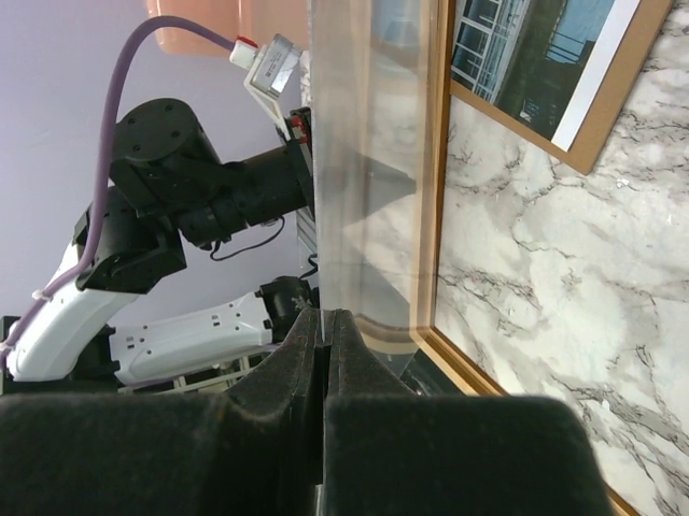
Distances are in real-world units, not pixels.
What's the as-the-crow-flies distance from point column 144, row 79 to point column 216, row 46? In the real scene, point column 144, row 79 and point column 216, row 46 are separated by 21.8 cm, point to point.
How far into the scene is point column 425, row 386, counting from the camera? From the lens, point column 425, row 386 is about 51.1 cm away.
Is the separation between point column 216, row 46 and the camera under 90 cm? Yes
